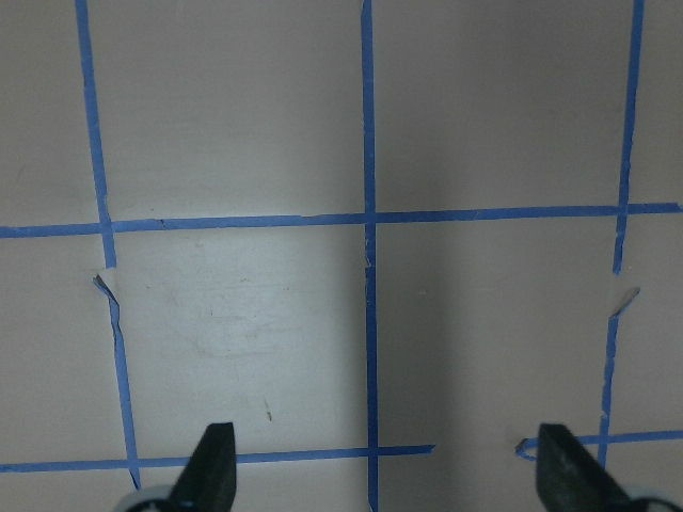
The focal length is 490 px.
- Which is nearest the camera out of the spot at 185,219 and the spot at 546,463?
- The spot at 546,463
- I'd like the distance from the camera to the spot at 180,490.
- 11.1 centimeters
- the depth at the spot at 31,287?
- 45.9 centimeters
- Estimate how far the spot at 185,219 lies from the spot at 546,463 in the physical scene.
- 38.7 centimeters
